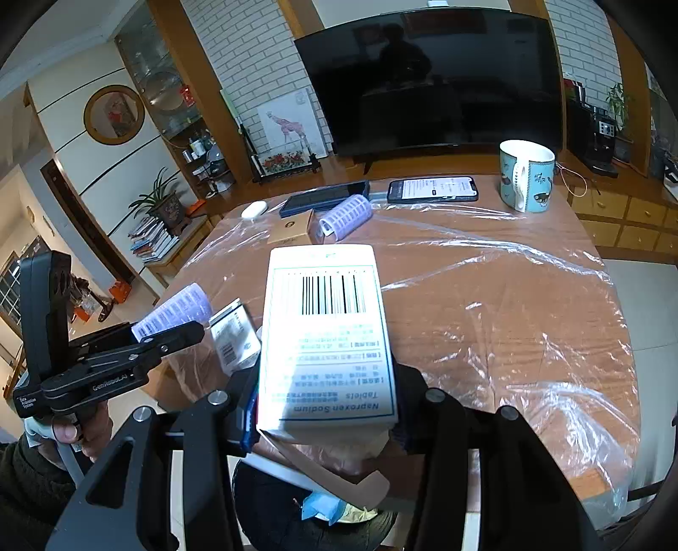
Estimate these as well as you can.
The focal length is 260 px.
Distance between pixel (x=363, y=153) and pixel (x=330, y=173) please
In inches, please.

8.7

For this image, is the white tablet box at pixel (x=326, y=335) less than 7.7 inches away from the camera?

Yes

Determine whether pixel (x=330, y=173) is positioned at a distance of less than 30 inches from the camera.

No

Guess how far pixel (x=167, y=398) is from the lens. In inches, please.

10.4

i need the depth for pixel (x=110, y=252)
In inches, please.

93.2

